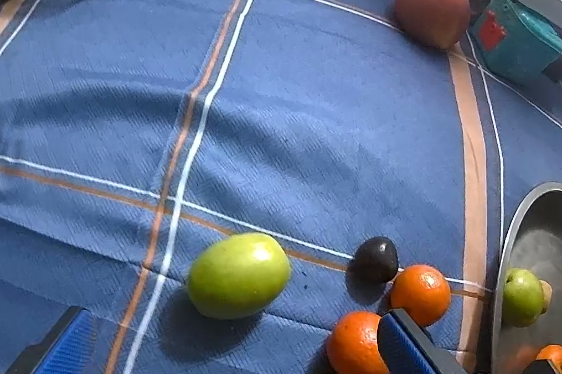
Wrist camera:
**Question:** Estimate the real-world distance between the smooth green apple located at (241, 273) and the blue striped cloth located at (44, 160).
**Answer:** Somewhere around 0.147 m.

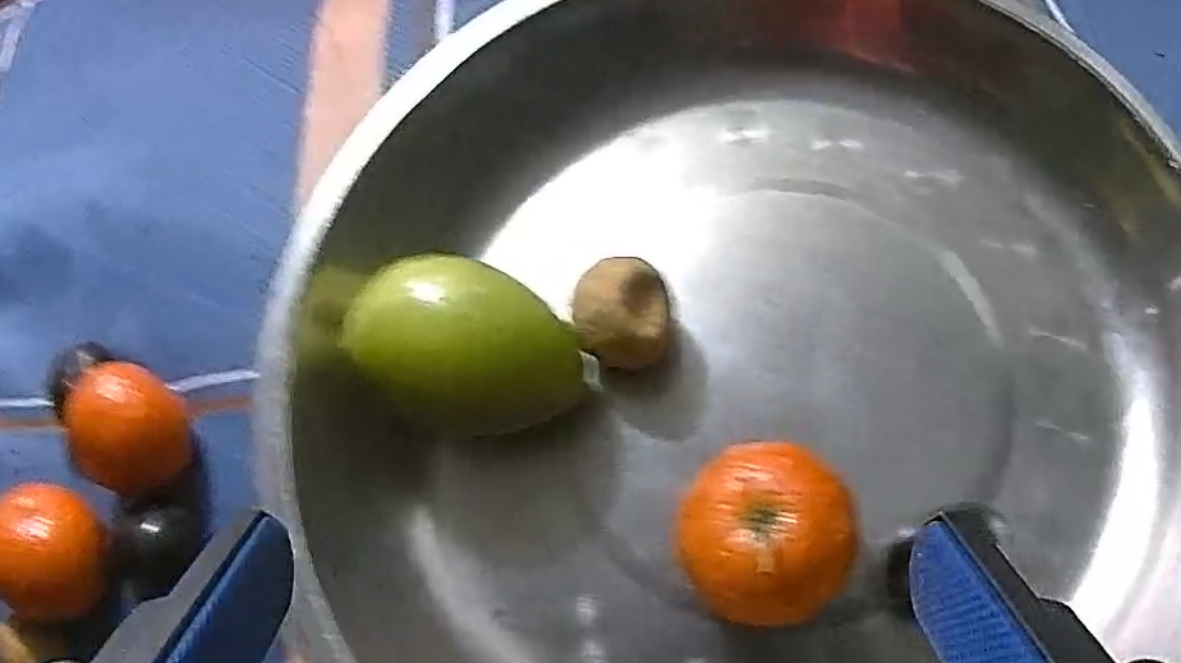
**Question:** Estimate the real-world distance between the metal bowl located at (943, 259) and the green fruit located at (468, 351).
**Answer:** Somewhere around 0.121 m.

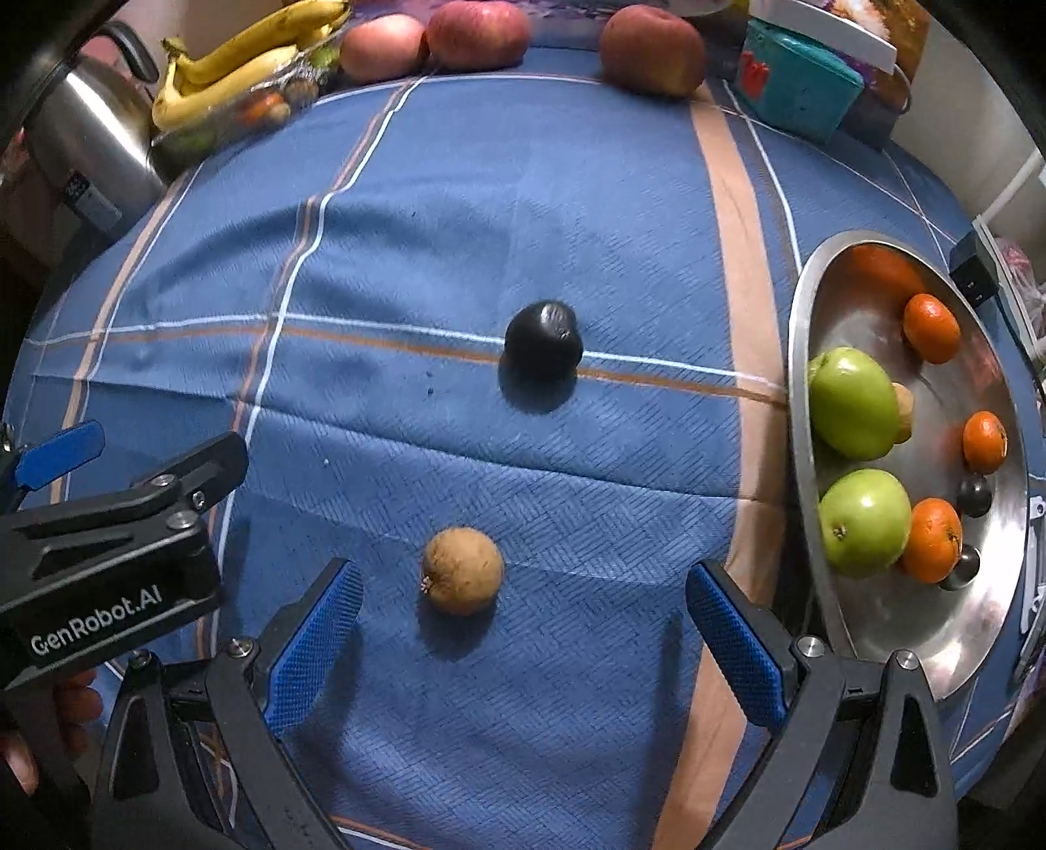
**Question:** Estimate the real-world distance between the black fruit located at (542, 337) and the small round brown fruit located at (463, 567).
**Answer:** Somewhere around 0.076 m.

